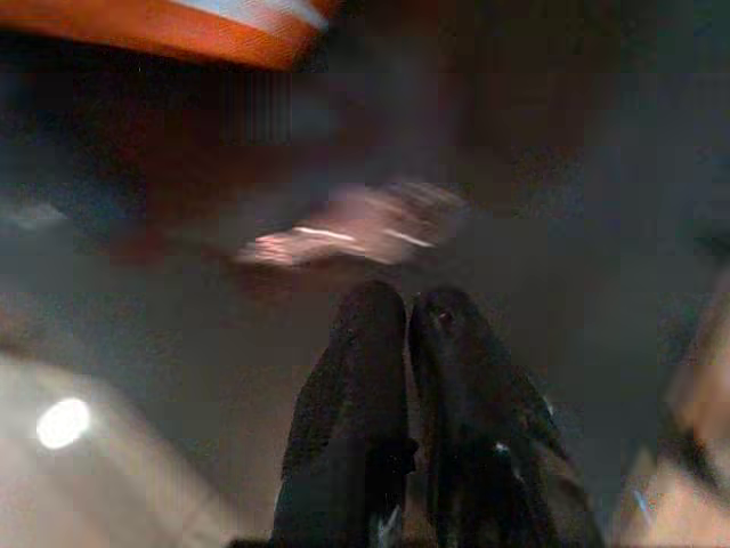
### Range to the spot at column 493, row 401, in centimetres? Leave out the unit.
6.3

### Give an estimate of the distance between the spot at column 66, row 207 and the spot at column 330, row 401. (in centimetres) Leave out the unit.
18.4

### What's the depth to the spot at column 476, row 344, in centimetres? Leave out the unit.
7.4

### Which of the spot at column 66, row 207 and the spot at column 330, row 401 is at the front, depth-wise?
spot at column 330, row 401

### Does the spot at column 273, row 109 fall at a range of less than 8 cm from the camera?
no

